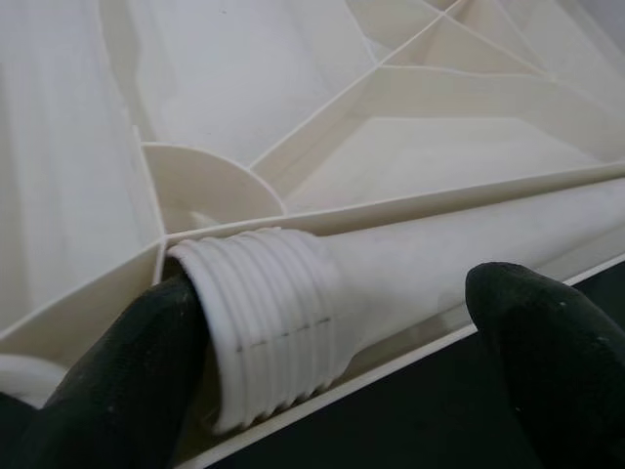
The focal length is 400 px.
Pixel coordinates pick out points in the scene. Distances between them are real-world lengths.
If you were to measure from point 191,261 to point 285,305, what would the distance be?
2.1cm

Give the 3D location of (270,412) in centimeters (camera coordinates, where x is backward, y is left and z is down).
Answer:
(-8.6, 1.0, 3.8)

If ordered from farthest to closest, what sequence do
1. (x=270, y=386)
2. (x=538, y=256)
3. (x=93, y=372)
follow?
(x=538, y=256), (x=270, y=386), (x=93, y=372)

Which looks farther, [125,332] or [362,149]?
[362,149]

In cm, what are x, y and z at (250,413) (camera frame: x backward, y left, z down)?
(-8.2, 1.4, 3.7)

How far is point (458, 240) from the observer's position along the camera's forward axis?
134 millimetres

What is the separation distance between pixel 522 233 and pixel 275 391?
0.11 meters

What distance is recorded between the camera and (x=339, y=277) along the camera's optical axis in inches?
3.63

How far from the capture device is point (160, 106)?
0.460ft

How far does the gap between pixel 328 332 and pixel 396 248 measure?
4.1cm

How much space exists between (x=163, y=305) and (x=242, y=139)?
8.6 centimetres

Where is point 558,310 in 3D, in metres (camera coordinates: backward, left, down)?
(-0.069, -0.042, 0.013)

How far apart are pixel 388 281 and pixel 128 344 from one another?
68 millimetres

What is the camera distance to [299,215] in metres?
0.12

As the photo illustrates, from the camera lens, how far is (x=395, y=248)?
0.382 ft

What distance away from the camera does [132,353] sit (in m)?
0.06

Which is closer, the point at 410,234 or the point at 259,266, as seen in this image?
the point at 259,266

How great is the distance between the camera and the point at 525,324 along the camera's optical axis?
0.07 m

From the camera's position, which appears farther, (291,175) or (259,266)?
(291,175)

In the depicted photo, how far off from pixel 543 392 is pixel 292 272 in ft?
0.17

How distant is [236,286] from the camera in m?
0.08

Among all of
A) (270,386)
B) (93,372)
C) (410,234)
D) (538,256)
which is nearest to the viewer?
(93,372)

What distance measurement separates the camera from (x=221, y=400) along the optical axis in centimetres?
8.0
